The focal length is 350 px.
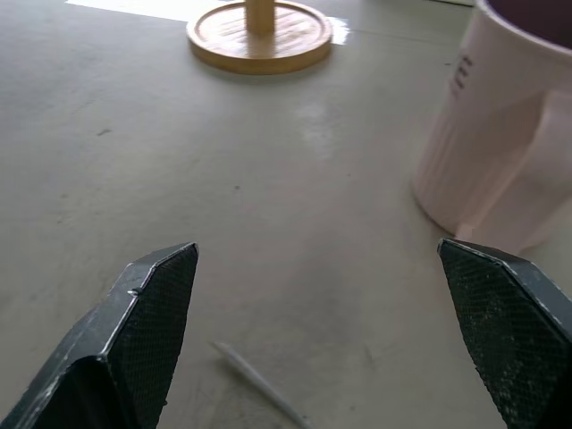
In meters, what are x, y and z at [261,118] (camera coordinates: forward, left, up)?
(0.253, 0.014, 0.069)

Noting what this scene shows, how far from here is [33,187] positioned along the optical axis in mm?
212

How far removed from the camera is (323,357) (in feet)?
0.479

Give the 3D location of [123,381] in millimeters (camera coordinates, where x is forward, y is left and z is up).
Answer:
(60, 27, -29)

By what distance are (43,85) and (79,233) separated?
0.171m

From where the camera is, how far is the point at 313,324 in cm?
15.5

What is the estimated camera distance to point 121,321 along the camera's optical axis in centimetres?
6.2

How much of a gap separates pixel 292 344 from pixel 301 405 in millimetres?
24

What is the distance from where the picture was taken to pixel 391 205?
7.91 inches

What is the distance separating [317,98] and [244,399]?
21.2 centimetres

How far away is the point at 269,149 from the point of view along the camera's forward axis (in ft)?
0.758

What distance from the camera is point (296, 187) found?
0.687ft

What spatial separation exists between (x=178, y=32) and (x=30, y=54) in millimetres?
133

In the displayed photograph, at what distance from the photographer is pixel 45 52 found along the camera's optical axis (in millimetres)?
319

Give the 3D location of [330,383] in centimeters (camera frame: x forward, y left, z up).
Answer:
(13.9, -1.9, -6.8)

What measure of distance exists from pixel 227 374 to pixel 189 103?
0.201 m

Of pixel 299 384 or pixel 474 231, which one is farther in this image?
pixel 474 231

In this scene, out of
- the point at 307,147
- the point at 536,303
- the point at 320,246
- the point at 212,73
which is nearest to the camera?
the point at 536,303

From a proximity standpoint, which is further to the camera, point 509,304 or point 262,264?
point 262,264

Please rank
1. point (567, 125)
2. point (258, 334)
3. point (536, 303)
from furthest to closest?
point (258, 334) → point (567, 125) → point (536, 303)

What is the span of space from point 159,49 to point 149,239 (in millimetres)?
217

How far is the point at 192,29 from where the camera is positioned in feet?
1.058

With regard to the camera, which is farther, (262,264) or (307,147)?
(307,147)
